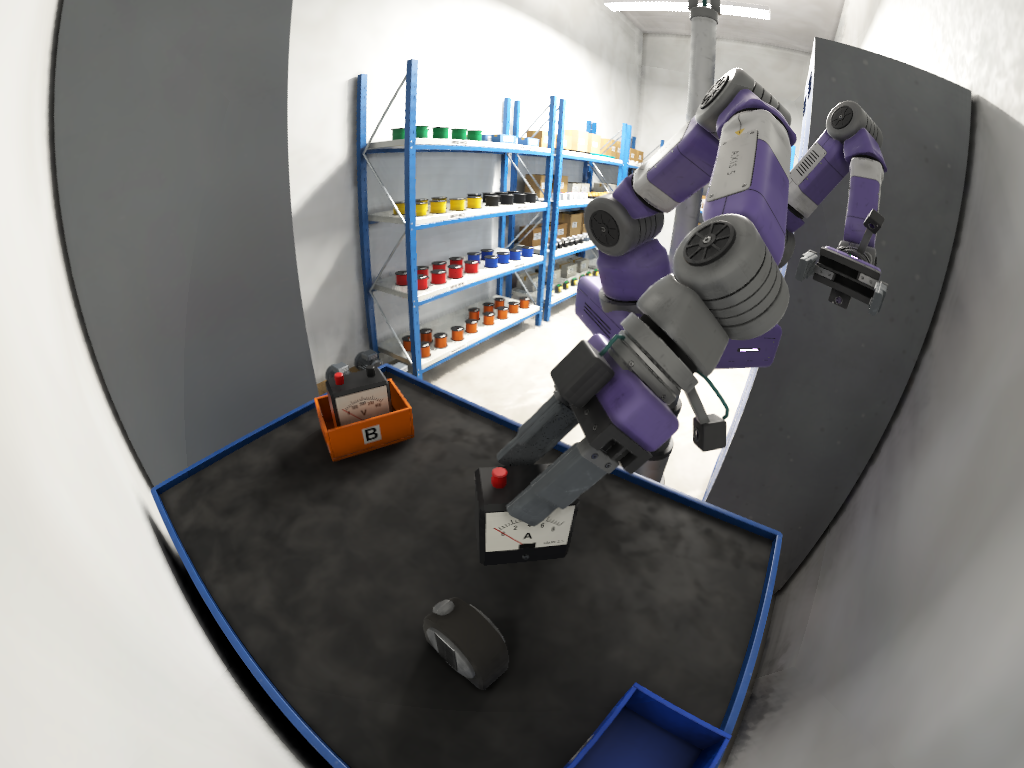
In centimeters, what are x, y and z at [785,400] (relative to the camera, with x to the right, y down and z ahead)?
(79.0, 4.8, 102.9)

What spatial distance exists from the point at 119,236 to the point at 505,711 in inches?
32.52

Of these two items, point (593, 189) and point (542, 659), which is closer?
point (542, 659)

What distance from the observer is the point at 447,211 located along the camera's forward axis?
224.1 centimetres

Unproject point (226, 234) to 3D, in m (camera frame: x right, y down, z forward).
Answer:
(-0.524, -0.274, 0.609)

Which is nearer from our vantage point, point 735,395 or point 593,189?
point 735,395

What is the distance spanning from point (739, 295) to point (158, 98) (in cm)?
84.4

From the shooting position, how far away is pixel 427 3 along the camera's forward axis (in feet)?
5.931

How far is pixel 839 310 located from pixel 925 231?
33.7cm

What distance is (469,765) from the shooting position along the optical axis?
22.0 cm

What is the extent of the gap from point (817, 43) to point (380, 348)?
2.622 metres

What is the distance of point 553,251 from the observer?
3.223m

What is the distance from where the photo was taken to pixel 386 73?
1871 mm

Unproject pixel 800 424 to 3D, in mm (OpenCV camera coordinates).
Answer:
(848, 119, 1023)

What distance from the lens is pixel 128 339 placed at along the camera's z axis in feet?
1.653

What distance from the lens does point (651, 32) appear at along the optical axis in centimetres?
408.0

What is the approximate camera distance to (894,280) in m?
0.720

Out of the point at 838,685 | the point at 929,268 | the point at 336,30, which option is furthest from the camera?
the point at 336,30

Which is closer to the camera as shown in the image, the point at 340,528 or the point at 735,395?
the point at 340,528

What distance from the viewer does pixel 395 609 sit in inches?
13.41

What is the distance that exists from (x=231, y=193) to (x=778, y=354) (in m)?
1.343

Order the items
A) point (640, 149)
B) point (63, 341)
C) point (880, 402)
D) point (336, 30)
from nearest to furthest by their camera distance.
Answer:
point (63, 341) < point (880, 402) < point (336, 30) < point (640, 149)

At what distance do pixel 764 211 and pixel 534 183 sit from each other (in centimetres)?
331.4
